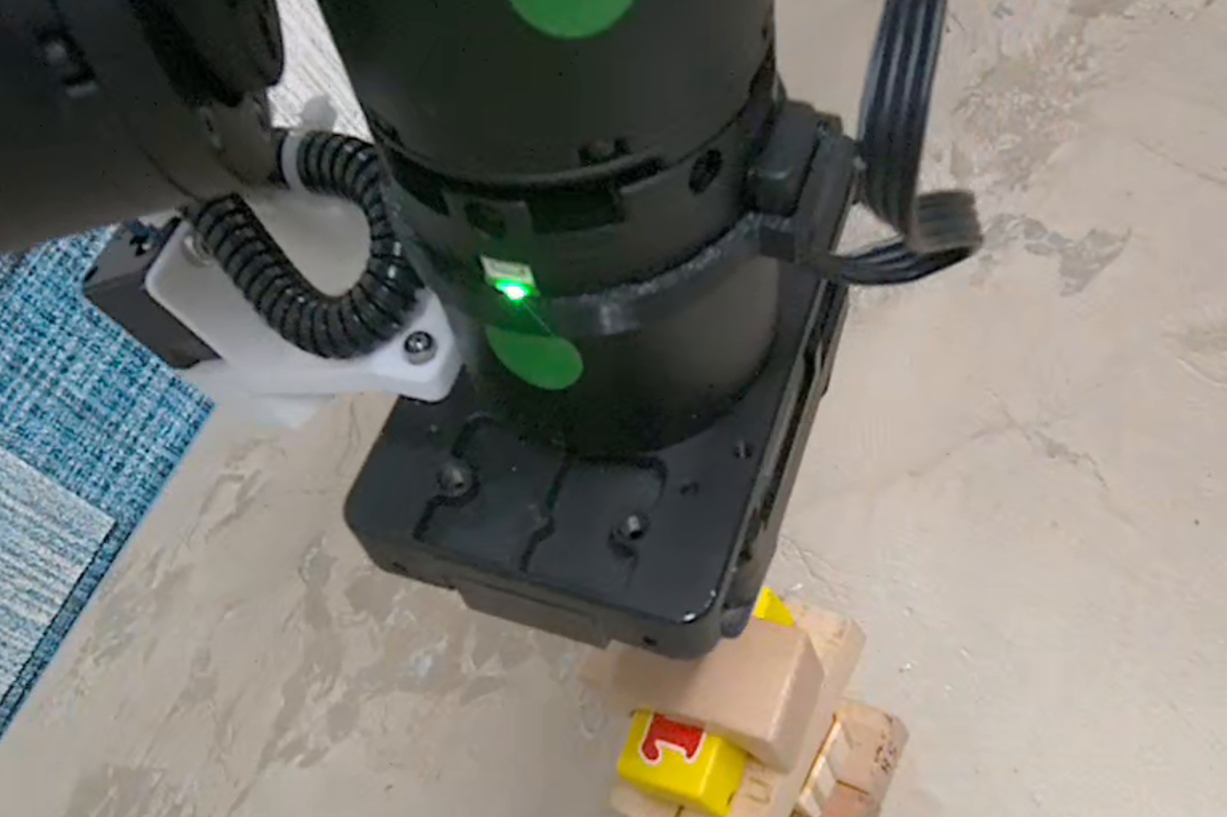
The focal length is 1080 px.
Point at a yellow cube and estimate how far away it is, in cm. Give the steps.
Location: (681, 763)
Edges: (627, 744), (740, 784)
Apparent size = √((740 - 627)² + (784 - 744)²) = 120 px
Real size ≈ 3.3 cm
Depth = focal length · real size / apparent size = 1080 · 3.3 / 120 = 29.7 cm
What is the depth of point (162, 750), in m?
0.49
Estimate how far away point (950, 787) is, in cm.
33.7
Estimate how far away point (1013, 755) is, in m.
0.33
